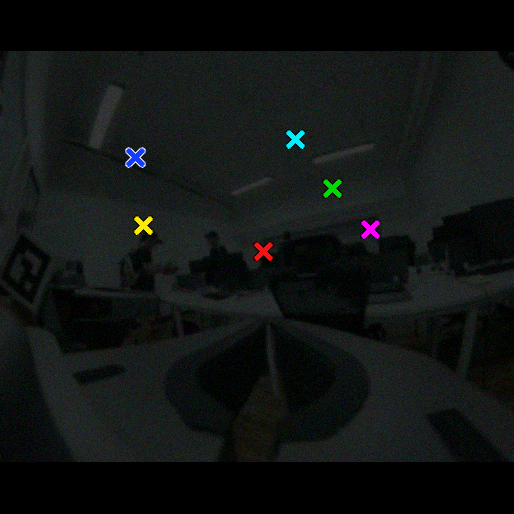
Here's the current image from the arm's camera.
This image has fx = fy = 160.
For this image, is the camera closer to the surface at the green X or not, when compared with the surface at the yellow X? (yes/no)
No

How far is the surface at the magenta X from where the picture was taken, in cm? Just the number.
364

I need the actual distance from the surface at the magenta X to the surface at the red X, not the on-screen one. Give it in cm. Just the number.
327

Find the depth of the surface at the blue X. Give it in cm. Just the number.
274

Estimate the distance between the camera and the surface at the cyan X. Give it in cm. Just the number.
276

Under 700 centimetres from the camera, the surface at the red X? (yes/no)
Yes

